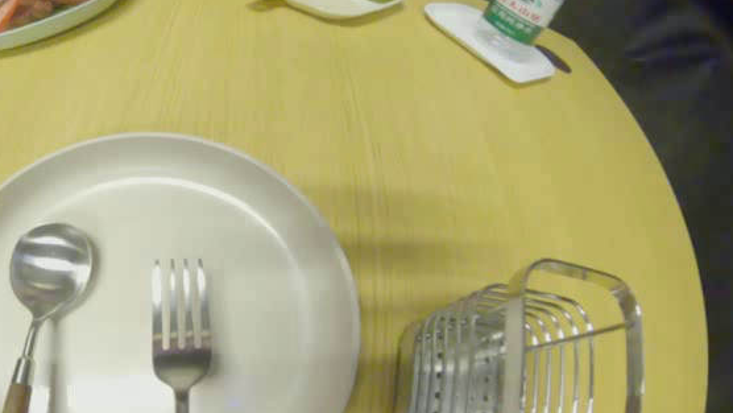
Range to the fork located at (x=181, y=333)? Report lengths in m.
0.169 m
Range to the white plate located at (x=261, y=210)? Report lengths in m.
0.233 m
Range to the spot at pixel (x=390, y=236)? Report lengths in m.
0.263 m
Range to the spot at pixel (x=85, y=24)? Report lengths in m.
0.323 m
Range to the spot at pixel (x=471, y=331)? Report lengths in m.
0.169 m
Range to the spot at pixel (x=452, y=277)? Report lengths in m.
0.263 m
